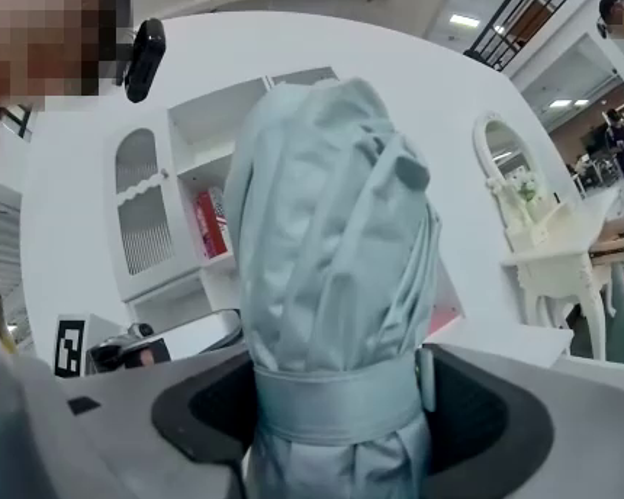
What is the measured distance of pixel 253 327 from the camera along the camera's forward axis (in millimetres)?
81

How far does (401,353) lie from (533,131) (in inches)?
86.03

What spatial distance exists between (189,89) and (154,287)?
91.8 cm

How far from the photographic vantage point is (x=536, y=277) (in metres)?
0.701

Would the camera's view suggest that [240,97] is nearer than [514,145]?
Yes

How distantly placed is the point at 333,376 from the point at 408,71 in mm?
1631

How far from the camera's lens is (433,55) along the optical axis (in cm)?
110.6

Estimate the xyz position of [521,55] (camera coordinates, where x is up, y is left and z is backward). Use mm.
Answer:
(2896, -2996, -1590)

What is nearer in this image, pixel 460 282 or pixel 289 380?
pixel 289 380

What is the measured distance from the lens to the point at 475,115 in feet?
3.368

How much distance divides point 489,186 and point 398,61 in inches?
39.39

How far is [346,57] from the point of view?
3.321 feet

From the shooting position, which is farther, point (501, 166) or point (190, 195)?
point (501, 166)

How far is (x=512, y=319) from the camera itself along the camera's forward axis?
0.828 metres

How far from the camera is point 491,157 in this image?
35.99 inches

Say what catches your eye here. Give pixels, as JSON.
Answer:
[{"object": "umbrella", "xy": [328, 234]}]

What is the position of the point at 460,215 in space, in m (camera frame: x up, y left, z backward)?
(0.160, -0.718, -0.900)

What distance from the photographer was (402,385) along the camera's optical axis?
7.5 cm
